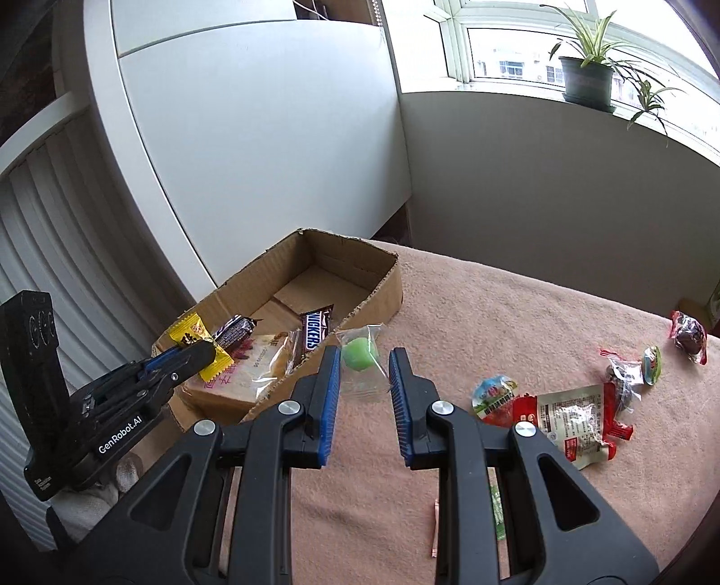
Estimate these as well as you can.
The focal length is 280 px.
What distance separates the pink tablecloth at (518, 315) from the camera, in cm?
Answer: 26.4 cm.
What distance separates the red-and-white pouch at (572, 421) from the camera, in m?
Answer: 0.155 m.
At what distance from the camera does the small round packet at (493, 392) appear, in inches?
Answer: 7.7 in.
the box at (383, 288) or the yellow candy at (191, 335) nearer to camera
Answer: The yellow candy.
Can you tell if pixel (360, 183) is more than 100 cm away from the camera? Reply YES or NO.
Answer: NO.
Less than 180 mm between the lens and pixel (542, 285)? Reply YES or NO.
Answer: NO.
